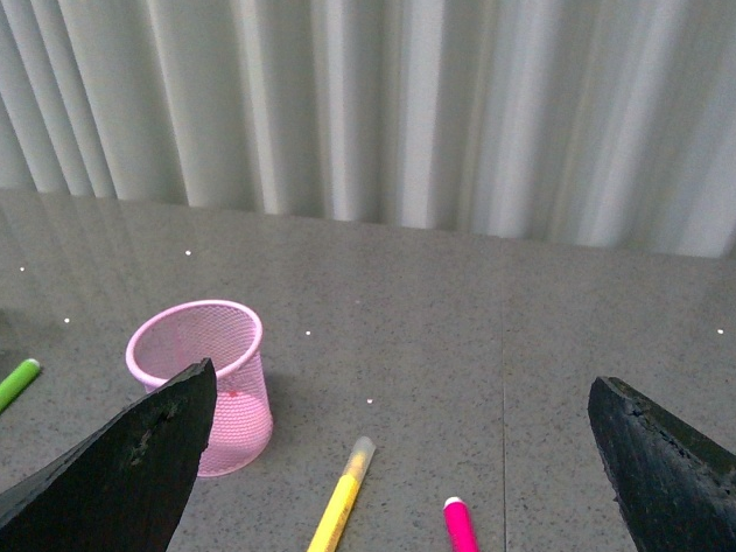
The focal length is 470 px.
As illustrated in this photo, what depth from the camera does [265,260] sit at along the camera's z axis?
1.955 ft

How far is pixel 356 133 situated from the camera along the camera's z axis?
64.5 cm

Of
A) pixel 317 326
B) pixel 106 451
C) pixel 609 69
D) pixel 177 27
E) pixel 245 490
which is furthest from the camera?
pixel 177 27

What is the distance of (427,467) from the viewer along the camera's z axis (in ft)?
1.109

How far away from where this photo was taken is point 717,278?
570 mm

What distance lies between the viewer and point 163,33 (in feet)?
2.005

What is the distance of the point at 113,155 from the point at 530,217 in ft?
2.115

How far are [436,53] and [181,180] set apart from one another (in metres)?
0.445

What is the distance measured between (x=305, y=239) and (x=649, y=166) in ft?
1.505

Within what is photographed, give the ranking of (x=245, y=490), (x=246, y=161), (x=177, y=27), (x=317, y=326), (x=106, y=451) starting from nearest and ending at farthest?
(x=106, y=451) < (x=245, y=490) < (x=317, y=326) < (x=177, y=27) < (x=246, y=161)

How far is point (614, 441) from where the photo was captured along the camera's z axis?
9.0 cm

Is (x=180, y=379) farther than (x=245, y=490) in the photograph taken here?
No

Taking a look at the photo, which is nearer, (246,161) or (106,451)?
(106,451)

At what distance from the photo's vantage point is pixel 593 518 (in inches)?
11.98

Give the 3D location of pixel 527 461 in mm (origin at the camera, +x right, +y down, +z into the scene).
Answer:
(119, 138, 343)

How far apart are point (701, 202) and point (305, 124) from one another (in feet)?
1.774

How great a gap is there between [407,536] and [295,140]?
0.549 meters

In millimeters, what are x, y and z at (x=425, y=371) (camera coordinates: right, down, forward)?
(52, 87, 424)

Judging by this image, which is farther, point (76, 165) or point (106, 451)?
point (76, 165)

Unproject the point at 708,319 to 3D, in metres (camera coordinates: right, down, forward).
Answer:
(0.367, 0.047, 0.496)

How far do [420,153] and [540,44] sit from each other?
0.190 m

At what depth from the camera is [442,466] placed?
338mm

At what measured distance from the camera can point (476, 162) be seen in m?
0.651
